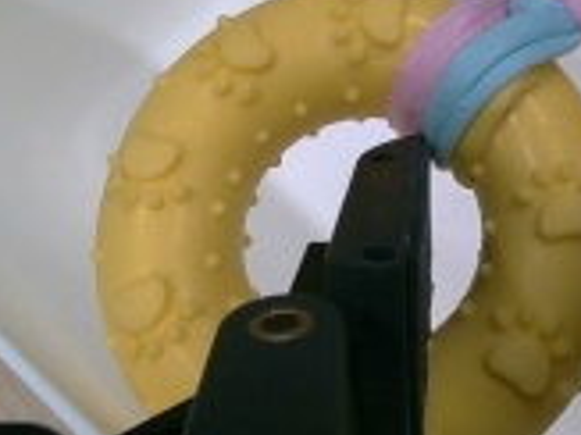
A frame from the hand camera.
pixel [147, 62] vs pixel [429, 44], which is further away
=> Pixel [147, 62].
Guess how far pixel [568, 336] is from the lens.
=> Roughly 0.091 meters.
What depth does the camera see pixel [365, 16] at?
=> Roughly 0.106 meters.
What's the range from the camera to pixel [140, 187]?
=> Roughly 0.107 meters.
